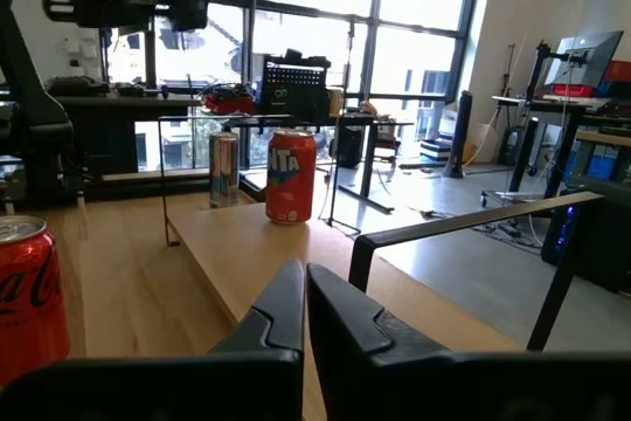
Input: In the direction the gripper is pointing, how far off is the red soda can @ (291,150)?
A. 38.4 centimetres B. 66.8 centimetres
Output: A. 38.4 centimetres
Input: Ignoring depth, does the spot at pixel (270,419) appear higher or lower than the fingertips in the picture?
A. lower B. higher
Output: A. lower
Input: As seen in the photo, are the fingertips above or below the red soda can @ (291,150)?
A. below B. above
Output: A. below
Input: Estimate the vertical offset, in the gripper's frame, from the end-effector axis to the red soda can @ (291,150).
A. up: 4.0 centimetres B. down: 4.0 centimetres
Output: B. down: 4.0 centimetres
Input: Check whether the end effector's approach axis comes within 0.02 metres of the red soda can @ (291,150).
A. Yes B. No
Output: B. No
